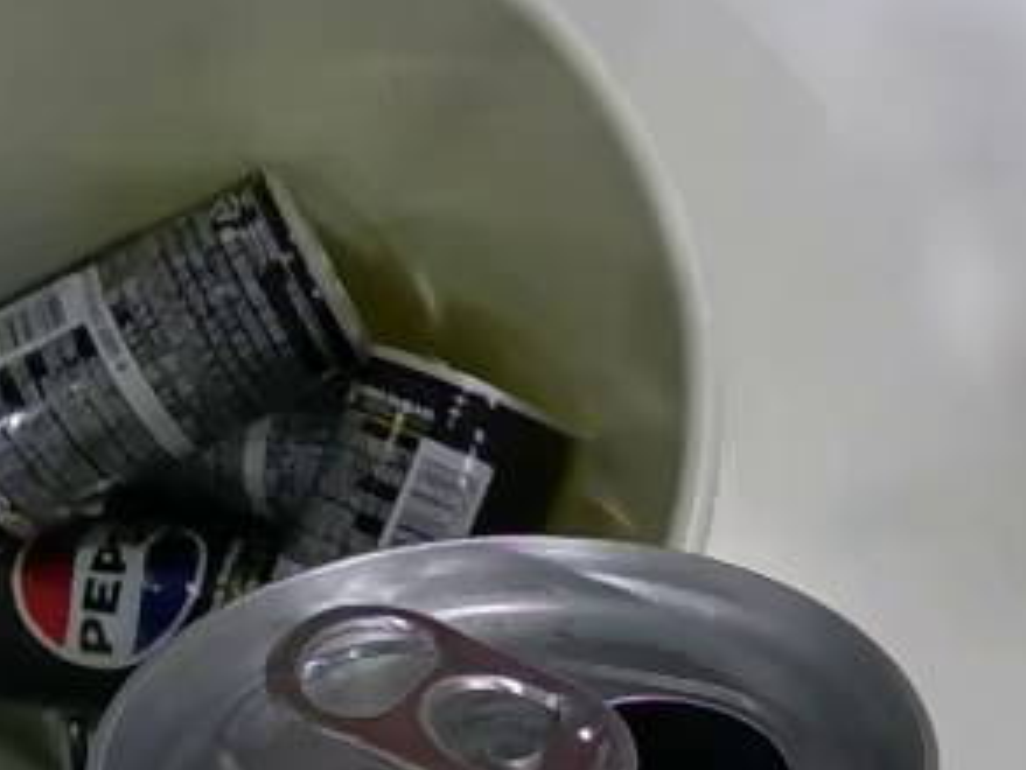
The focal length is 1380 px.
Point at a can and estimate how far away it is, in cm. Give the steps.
Position in the image: (36, 407)
Endpoints: (67, 268), (163, 459)
Size in pixels = √((163 - 67)² + (459 - 268)²) = 214 px
Actual size ≈ 4.8 cm
Distance from the camera = focal length · actual size / size in pixels = 1380 · 4.8 / 214 = 31.0 cm
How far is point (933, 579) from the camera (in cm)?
45.3
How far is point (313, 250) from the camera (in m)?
0.304
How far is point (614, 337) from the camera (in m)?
0.267
